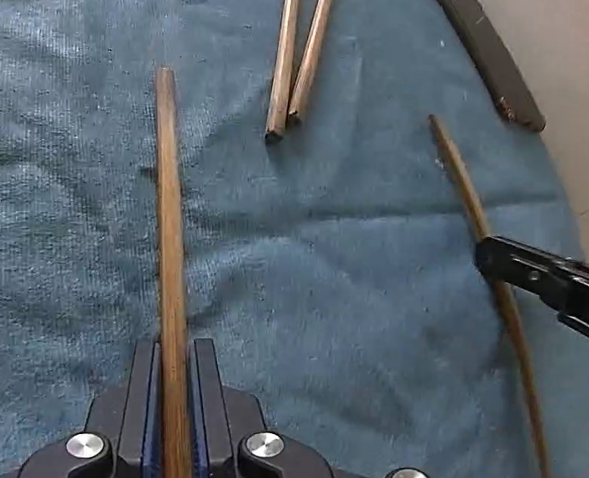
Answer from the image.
Question: camera to the surface at (458, 82) distance pls
Answer: 32.3 centimetres

Question: What depth would a depth sensor at the camera report for the wooden chopstick at (169, 211)?
Answer: 14.2 centimetres

Question: Which is farther out, the surface at (203, 73) or the surface at (572, 248)?
Answer: the surface at (572, 248)

